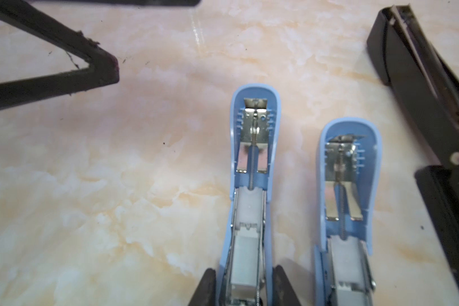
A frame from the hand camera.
finger-to-blue stapler @ (244, 280) gap (inches) = 0.5
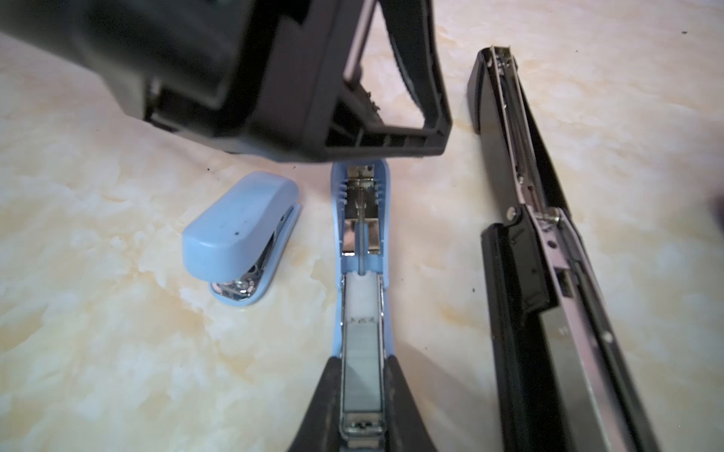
finger-to-blue stapler @ (235, 239) gap (inches) = 2.5
